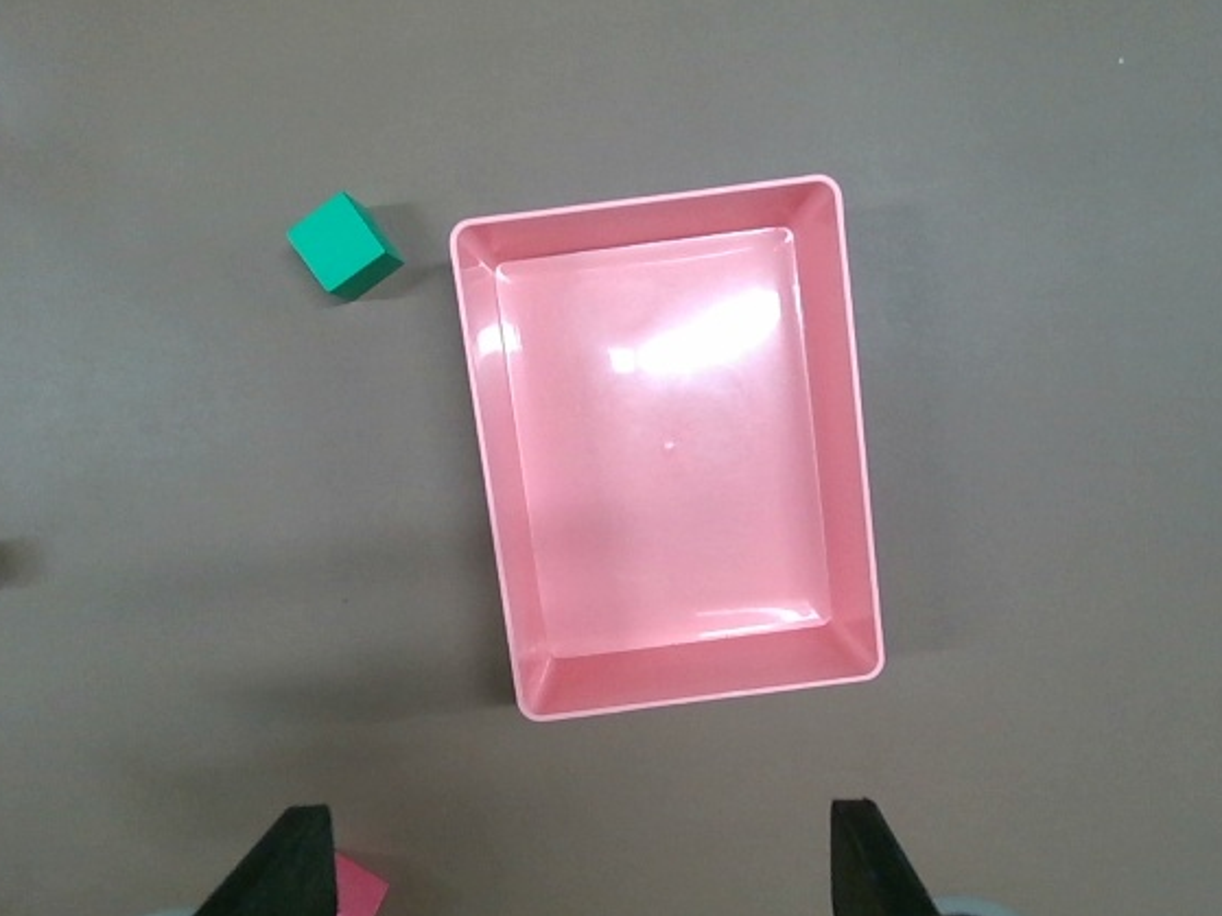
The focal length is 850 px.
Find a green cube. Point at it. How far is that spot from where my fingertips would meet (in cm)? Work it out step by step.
Where the fingertips would meet: at (583, 814), depth ≈ 16.4 cm
Green cube: at (339, 241), depth ≈ 55.9 cm
Ahead = object depth − fingertip depth = 55.9 − 16.4 = 39.5 cm
Right of the fingertips ≈ -18.8 cm
Down from the fingertips ≈ -23.5 cm
Total distance = √(ahead² + right² + down²) = √(39.5² + (-18.8)² + (-23.5)²) = 49.7 cm
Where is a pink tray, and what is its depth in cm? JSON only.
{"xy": [661, 348], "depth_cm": 61.7}
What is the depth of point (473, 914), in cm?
67.5
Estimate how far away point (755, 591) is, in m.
0.642
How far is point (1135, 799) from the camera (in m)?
0.664
